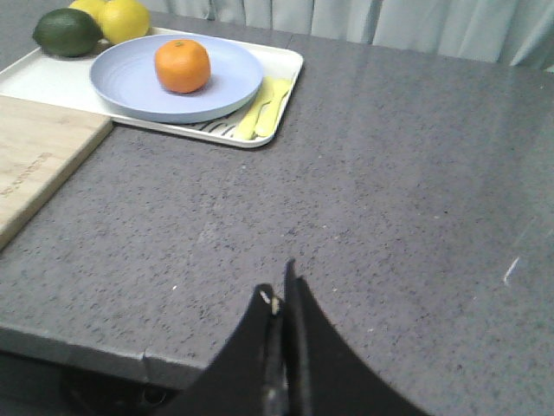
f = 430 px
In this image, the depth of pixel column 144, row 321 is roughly 33.1 cm.
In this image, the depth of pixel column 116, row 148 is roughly 48.8 cm.
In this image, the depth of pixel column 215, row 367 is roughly 7.5 cm.
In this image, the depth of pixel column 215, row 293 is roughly 35.3 cm.
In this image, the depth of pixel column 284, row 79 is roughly 62.1 cm.
